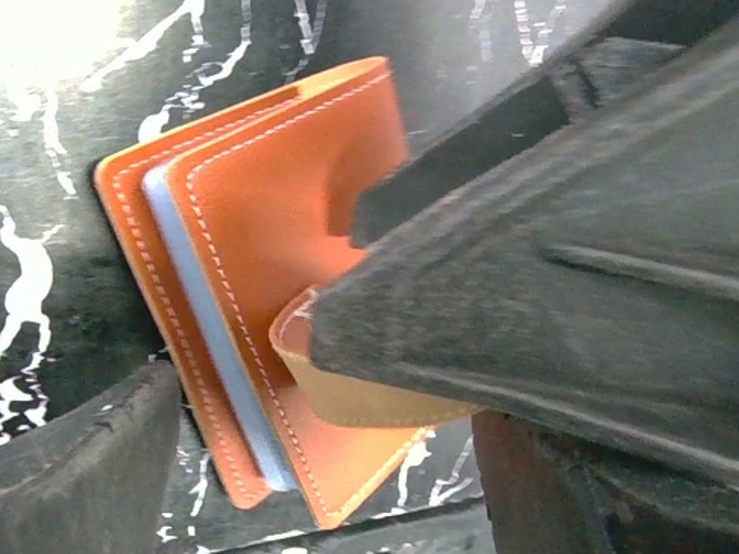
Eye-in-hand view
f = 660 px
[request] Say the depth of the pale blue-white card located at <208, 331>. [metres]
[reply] 0.151m.
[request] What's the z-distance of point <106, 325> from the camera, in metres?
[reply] 0.154m.
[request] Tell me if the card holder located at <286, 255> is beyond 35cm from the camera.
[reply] No.
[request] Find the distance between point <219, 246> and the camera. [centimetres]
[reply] 14.2cm.
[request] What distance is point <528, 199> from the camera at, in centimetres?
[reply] 8.4cm.
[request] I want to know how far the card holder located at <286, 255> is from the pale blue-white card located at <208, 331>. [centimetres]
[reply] 2.5cm.
